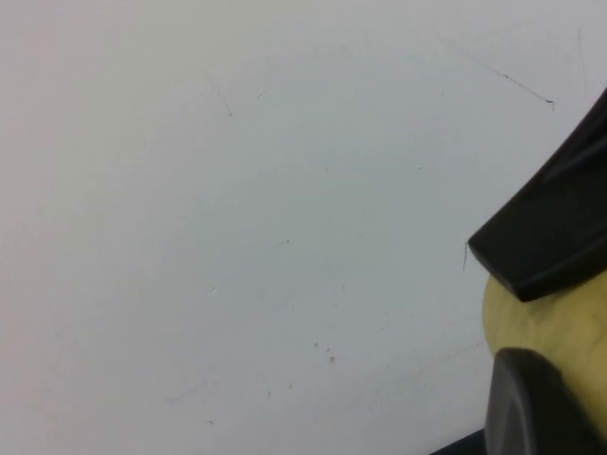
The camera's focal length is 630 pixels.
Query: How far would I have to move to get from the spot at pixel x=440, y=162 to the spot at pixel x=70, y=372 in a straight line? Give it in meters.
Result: About 0.338 m.
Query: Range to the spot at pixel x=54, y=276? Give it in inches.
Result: About 17.6 in.
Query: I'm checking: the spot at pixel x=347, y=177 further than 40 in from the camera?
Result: No.
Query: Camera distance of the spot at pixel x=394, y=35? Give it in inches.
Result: About 18.9 in.
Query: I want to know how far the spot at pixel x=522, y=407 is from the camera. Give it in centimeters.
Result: About 9.7 cm.
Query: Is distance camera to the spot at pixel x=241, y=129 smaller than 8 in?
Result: No.
